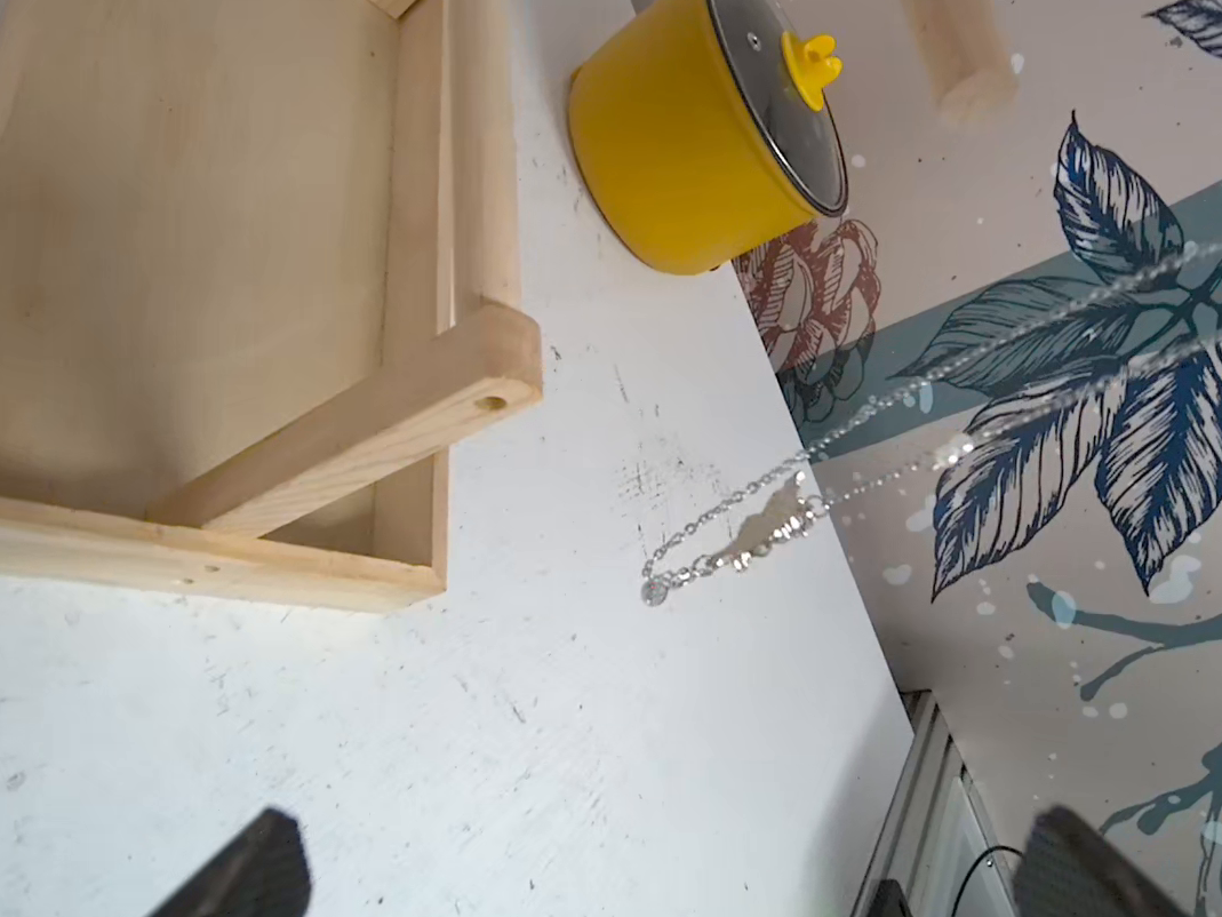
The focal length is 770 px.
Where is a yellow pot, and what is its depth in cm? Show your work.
Location: (707, 143)
Edge pixels: (616, 231), (819, 37)
Span in the image = sqrt((819 - 616)^2 + (231 - 37)^2) = 281 px
Actual span ≈ 16.5 cm
Distance = focal length * actual span / span in the image = 770 * 16.5 / 281 = 45.2 cm
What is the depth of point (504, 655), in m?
0.325
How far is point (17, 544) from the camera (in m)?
0.183
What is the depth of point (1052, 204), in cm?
56.7
